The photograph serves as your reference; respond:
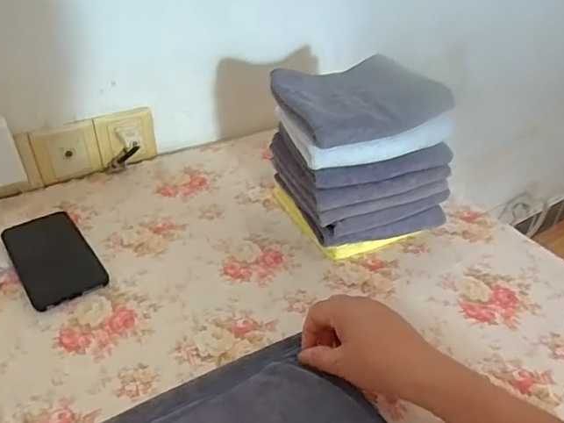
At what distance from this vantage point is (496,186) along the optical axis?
1530 mm

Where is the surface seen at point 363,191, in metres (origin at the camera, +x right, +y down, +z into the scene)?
(0.095, -0.023, 0.563)

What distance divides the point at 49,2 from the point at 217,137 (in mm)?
311

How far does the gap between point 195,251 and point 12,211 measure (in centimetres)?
27.0

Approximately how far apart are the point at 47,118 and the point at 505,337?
2.123 feet

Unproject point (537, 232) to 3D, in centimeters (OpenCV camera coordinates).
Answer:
(86.2, 7.0, 160.7)

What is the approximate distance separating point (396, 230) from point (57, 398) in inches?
16.09

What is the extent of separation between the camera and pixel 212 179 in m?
0.75

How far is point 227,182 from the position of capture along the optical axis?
0.74 meters

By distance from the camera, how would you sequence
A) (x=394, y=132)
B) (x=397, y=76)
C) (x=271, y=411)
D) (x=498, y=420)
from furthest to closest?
1. (x=397, y=76)
2. (x=394, y=132)
3. (x=271, y=411)
4. (x=498, y=420)

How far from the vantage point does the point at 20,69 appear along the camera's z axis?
25.85 inches

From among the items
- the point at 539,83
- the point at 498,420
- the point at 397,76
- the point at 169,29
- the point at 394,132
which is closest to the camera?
the point at 498,420

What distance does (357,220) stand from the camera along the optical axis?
57.4 cm

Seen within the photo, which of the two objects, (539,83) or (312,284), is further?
(539,83)

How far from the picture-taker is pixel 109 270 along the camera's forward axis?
0.58m

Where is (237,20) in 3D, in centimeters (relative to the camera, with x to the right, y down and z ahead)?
(-6.9, -29.7, 76.9)

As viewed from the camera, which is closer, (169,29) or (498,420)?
(498,420)

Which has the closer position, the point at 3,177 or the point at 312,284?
the point at 312,284

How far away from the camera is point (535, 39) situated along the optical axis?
1461 mm

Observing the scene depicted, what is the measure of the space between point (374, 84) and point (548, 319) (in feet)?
1.13

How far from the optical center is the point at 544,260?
0.61 meters

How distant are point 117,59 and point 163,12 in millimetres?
93

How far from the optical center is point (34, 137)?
2.293 feet
